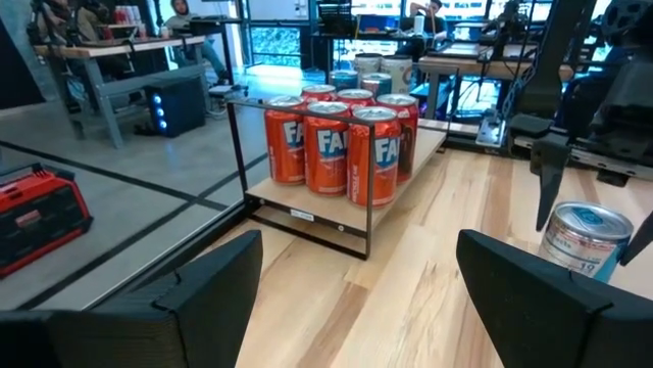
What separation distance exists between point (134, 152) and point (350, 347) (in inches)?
117.41

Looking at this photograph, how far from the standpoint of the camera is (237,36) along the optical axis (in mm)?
4625

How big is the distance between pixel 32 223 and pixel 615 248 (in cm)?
206.5

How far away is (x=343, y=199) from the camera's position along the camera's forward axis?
1.540 feet

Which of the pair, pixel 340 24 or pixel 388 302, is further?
pixel 340 24

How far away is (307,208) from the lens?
460 mm

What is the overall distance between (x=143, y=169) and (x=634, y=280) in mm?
2732

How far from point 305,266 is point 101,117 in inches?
132.30

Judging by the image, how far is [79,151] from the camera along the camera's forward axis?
2.785 m

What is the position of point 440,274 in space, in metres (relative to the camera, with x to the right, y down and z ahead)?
(0.139, 0.109, 0.414)

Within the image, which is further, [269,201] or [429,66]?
[429,66]

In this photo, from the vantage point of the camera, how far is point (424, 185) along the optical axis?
0.619 metres

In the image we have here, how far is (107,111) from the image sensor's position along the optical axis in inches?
104.67

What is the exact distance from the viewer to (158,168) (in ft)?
8.154

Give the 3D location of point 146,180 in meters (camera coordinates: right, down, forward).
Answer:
(-1.289, -0.052, 2.312)

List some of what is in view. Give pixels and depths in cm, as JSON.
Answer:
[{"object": "shelf", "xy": [296, 199], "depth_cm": 47.4}]

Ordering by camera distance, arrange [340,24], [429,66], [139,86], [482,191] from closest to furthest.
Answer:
[482,191] < [429,66] < [139,86] < [340,24]

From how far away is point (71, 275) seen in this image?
1.479 meters
